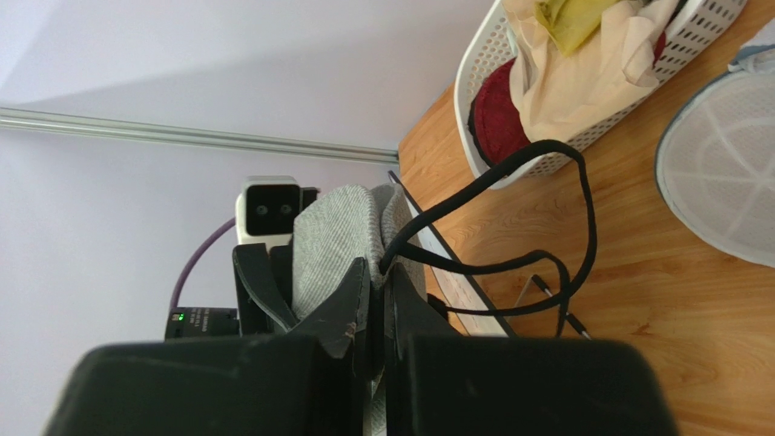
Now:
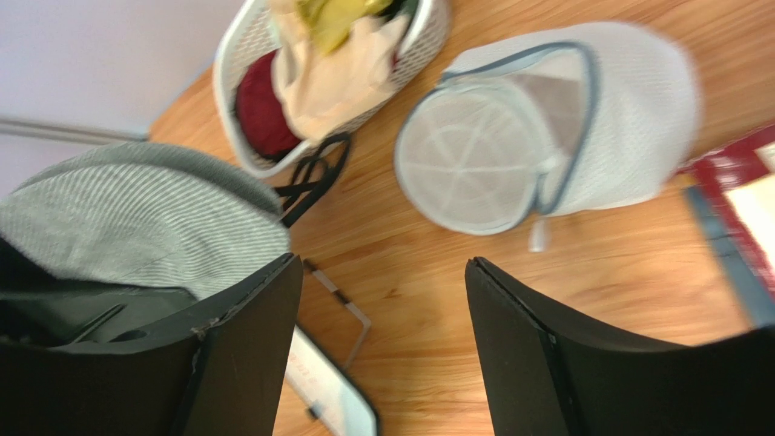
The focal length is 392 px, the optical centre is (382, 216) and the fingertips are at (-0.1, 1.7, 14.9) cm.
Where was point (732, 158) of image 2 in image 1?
out of view
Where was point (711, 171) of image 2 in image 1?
out of view
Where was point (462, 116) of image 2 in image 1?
[769, 106]
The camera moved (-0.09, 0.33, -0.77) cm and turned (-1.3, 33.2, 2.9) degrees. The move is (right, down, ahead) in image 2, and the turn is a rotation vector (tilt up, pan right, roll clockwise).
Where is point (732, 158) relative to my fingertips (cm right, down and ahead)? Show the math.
Same point in image 1: out of view, so can't triangulate
Depth: about 23.5 cm
Right of the camera: about 21.3 cm
Down from the camera: about -3.5 cm
Offset = (right, down, depth) - fingertips = (21.3, -3.5, 23.5) - (-0.1, 1.7, 14.9) = (21.4, -5.2, 8.6) cm
Is that point where the fingertips would close? no
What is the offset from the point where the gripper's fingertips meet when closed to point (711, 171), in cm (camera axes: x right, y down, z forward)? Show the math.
Same point in image 1: out of view, so can't triangulate
Depth: about 24.1 cm
Right of the camera: about 20.5 cm
Down from the camera: about -2.8 cm
Offset = (right, down, depth) - fingertips = (20.5, -2.8, 24.1) - (-0.1, 1.7, 14.9) = (20.6, -4.5, 9.2) cm
Is that point where the fingertips would close? no
